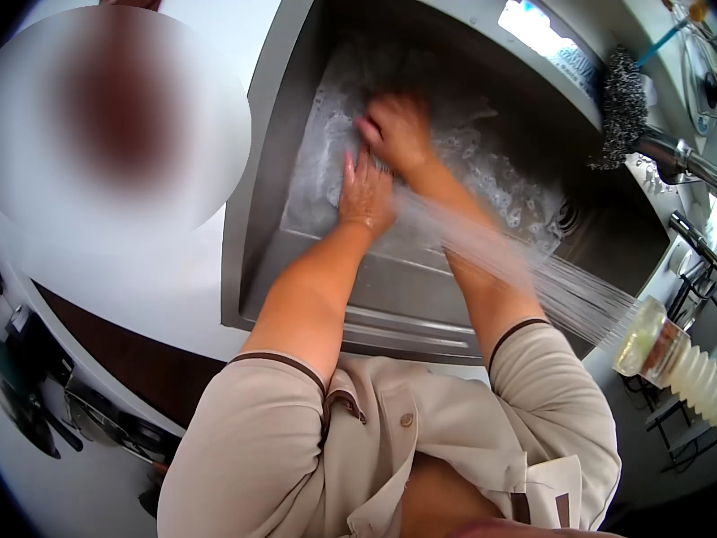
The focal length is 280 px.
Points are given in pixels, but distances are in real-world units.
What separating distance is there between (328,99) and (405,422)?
1.347 feet

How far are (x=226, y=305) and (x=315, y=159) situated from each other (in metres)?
0.257

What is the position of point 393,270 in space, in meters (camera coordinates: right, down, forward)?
(0.063, 0.003, 0.505)

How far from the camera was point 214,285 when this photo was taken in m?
0.281

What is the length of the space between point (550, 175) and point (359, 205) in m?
0.398

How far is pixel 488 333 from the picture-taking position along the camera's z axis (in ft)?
0.908

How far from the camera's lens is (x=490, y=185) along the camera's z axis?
1.478 feet

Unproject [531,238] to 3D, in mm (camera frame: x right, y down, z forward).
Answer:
(389, -69, 533)

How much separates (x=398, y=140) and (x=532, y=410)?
352mm

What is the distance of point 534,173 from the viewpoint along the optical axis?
1.433 ft

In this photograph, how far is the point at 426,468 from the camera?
168 mm

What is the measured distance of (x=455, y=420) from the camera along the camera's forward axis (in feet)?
0.606

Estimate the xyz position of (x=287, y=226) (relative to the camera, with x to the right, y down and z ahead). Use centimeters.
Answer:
(-12.8, -7.5, 48.1)

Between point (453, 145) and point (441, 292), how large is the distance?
0.271m

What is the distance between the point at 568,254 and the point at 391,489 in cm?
69.2

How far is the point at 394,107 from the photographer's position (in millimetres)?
330

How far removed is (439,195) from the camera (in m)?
0.356

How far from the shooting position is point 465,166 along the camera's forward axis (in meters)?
0.428
